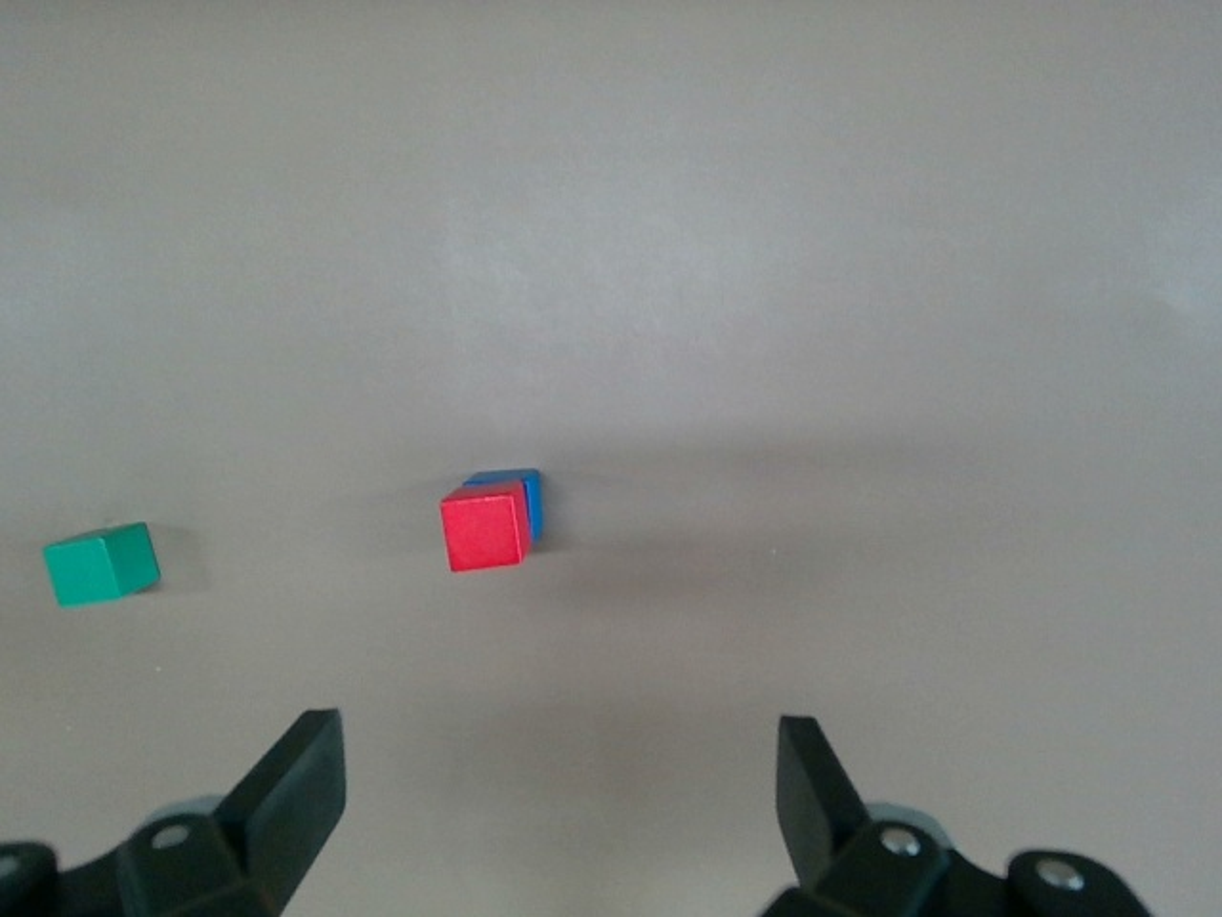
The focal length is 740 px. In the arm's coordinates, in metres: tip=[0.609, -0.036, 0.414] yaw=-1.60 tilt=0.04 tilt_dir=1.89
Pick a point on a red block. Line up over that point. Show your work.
Red block: at (482, 530)
Where the gripper would land: (615, 469)
Offset right in the image ≈ -0.085 m
Offset up in the image ≈ -0.026 m
Image right, in the arm's axes = (cos(yaw), sin(yaw)) = (cos(-1.60), sin(-1.60)) = (-0.029, -1.000)
Image up, in the arm's axes = (-sin(yaw), cos(yaw)) = (1.000, -0.029)
Move = offset right × image right + offset up × image up = -0.085 × (-0.029, -1.000) + (-0.026) × (1.000, -0.029) = (-0.024, 0.086) m
Target = tip + move = (0.609, -0.036) + (-0.024, 0.086) = (0.585, 0.050) m
Length of the move = √((-0.024)² + 0.086²) = 0.089 m
Lined up before moving (within 0.02 m)? 0.089 ≥ 0.02, so no
